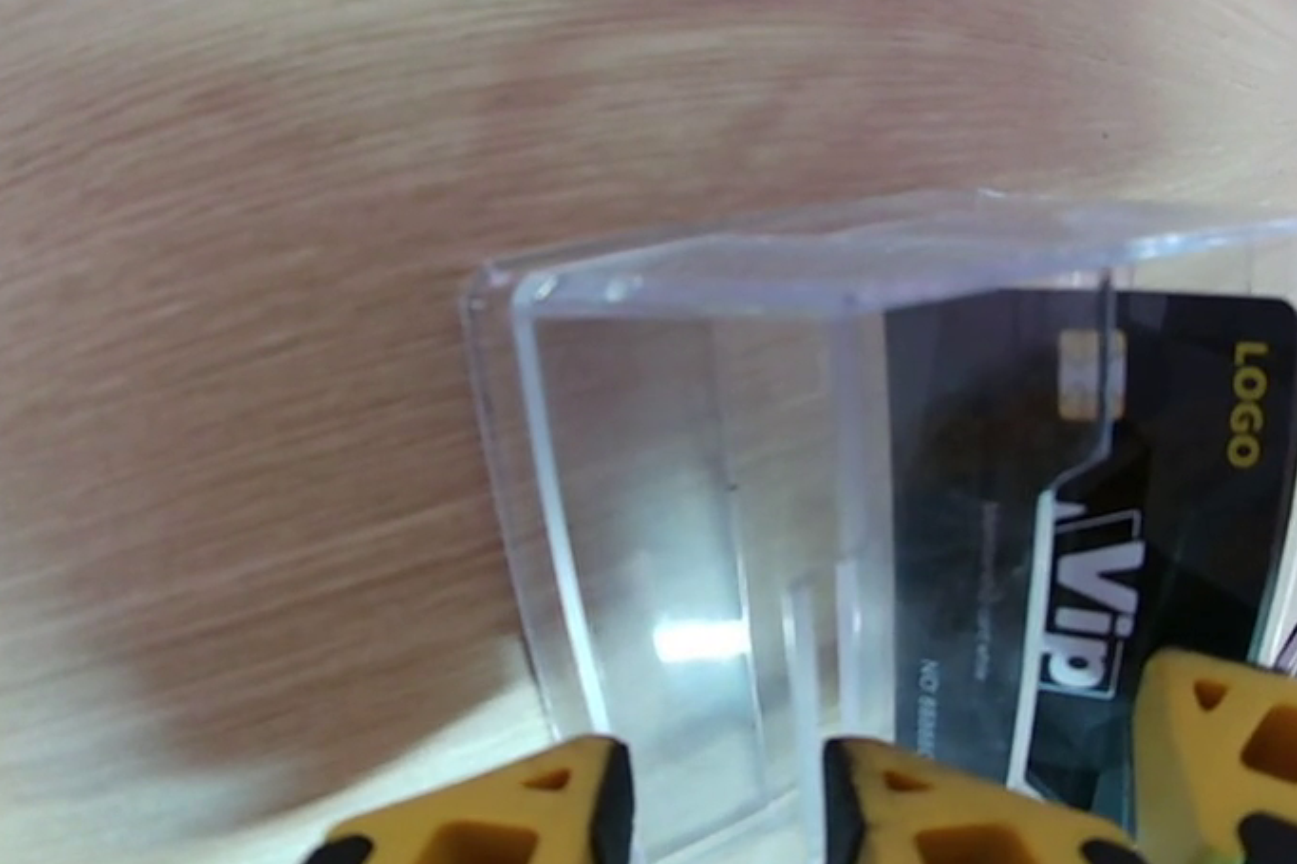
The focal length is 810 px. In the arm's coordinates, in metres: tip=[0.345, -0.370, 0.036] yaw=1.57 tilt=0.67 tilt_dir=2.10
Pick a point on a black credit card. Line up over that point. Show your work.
Black credit card: at (1170, 473)
Where the gripper would land: (623, 680)
Error right in the image ~ 0.046 m
Error up in the image ~ 0.036 m
Image right, in the arm's axes = (cos(yaw), sin(yaw)) = (cos(1.57), sin(1.57)) = (0.001, 1.000)
Image up, in the arm's axes = (-sin(yaw), cos(yaw)) = (-1.000, 0.001)
Move = error right * image right + error up * image up = 0.046 * (0.001, 1.000) + 0.036 * (-1.000, 0.001) = (-0.036, 0.046) m
New position = tip + move = (0.345, -0.370) + (-0.036, 0.046) = (0.309, -0.324) m
Length of the move = sqrt((-0.036)**2 + 0.046**2) = 0.058 m
Lined up already (within 0.02 m)? 0.058 >= 0.02, so no
